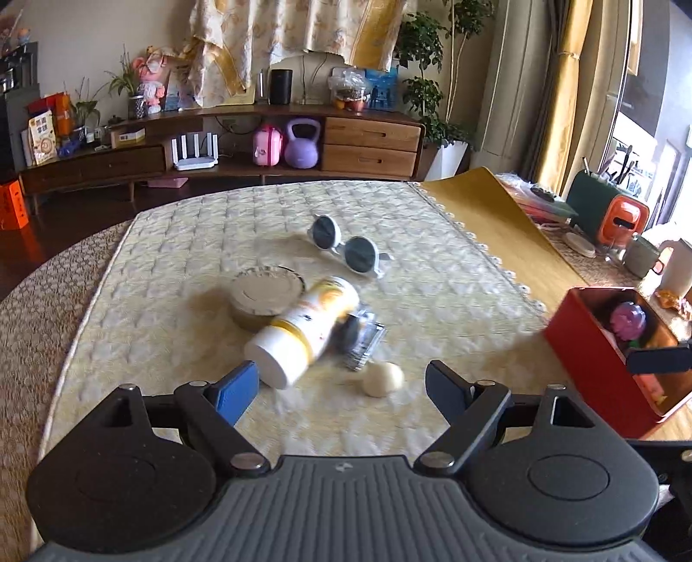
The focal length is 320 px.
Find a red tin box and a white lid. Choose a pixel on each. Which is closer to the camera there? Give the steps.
Red tin box: at (580, 358), depth ~ 25.9 cm
White lid: at (280, 356), depth ~ 21.8 cm
Comparison: 21.8 < 25.9
Closer: white lid
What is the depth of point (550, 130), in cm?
124.8
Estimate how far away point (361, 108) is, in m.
1.544
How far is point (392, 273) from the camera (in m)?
0.382
